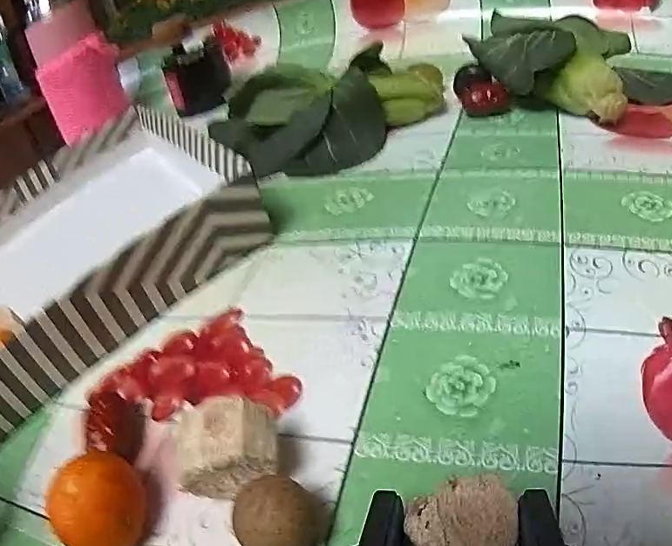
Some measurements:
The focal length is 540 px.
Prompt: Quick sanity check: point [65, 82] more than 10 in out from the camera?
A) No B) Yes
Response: B) Yes

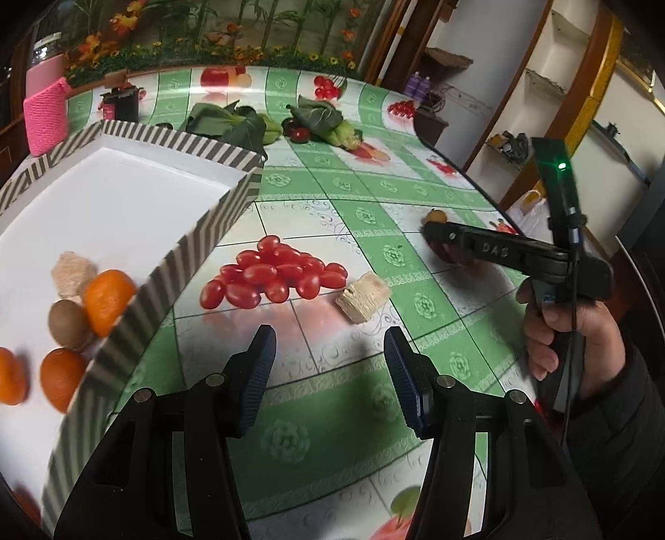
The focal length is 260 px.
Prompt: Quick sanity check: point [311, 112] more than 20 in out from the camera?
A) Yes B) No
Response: B) No

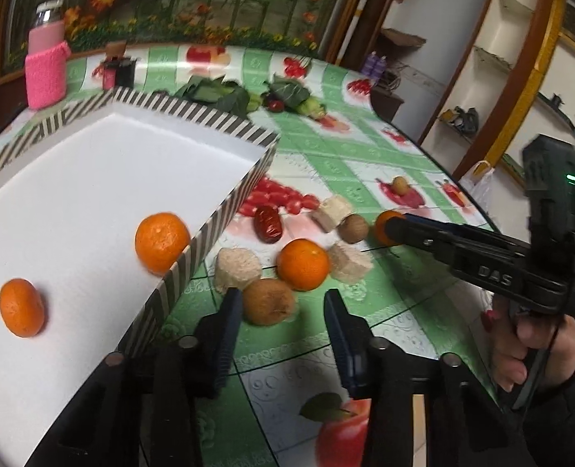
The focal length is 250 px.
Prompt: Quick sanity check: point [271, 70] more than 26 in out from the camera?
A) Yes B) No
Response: B) No

